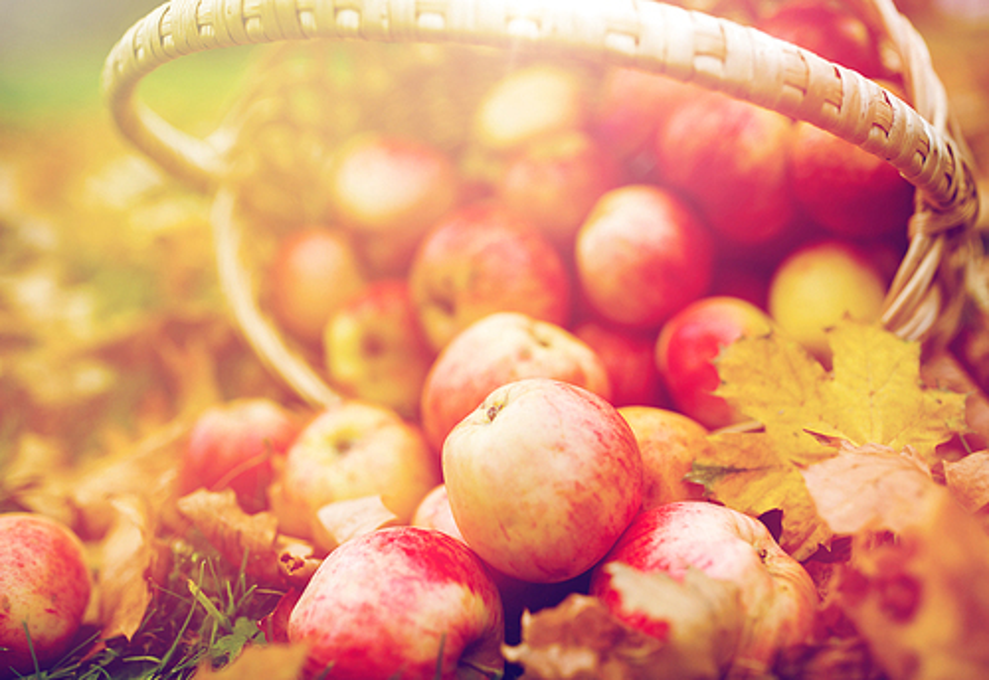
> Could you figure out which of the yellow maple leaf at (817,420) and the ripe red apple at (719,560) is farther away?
the yellow maple leaf
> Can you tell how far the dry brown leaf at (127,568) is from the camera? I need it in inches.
12.0 inches
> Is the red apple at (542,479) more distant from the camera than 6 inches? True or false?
true
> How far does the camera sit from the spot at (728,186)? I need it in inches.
14.5 inches
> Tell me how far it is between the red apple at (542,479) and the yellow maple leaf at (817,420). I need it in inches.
4.7 inches
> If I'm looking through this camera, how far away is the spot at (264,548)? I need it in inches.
11.5 inches
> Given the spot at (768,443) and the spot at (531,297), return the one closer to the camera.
the spot at (768,443)
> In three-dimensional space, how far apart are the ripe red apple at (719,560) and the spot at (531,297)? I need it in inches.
7.7 inches
